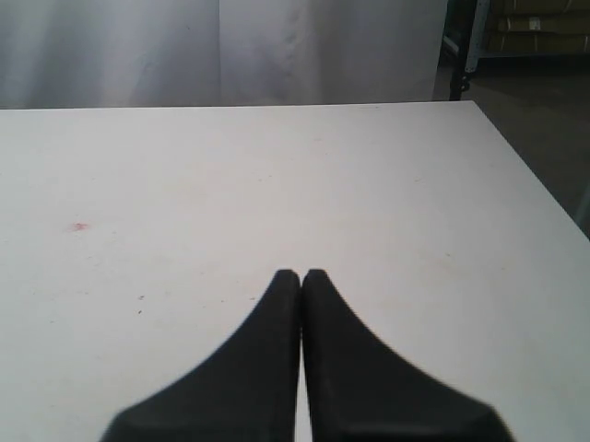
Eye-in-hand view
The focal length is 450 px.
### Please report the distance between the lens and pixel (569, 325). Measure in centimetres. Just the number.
33.6

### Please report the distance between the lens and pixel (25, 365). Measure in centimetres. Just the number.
31.3

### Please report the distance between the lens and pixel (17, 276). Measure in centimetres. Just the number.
38.3

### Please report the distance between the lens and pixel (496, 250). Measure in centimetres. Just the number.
40.3

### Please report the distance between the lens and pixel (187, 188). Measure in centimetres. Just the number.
49.2

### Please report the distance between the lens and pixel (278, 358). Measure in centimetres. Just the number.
7.4

